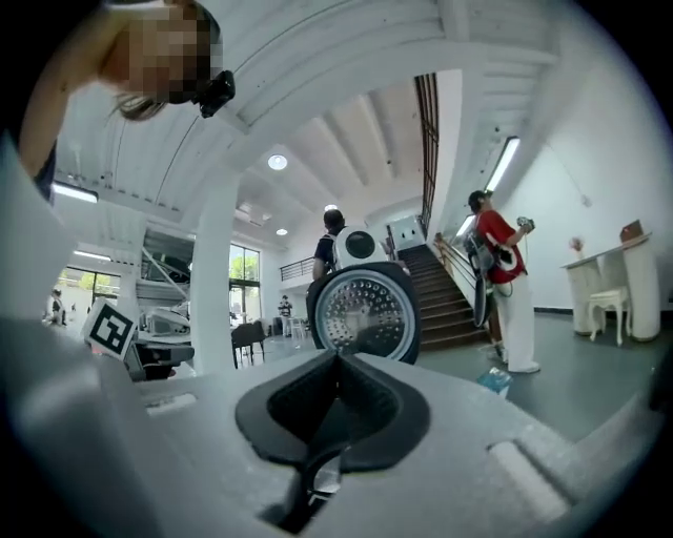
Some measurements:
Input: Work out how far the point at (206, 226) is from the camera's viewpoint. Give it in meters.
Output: 1.05 m
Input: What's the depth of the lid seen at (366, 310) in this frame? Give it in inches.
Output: 13 in
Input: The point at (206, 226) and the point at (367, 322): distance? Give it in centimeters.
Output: 142 cm
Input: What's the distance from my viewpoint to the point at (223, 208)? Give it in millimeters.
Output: 1199 mm
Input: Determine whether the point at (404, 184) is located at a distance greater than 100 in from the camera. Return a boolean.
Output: True
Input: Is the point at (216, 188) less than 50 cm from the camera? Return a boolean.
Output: False
